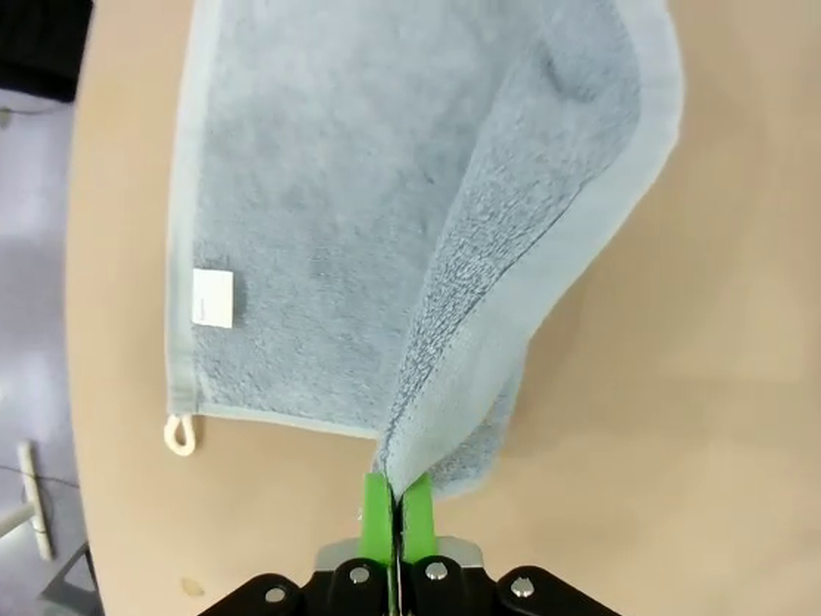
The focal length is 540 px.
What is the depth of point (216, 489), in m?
0.323
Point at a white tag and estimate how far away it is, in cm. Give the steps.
Pixel: (216, 296)
Opposite edges: (213, 269), (213, 325)
Size in pixels = 325 - 269 = 56 px
Actual size: about 3.2 cm
Distance = focal length * actual size / size in pixels = 540 * 3.2 / 56 = 30.9 cm
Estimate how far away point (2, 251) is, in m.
1.411
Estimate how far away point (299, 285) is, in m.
0.276
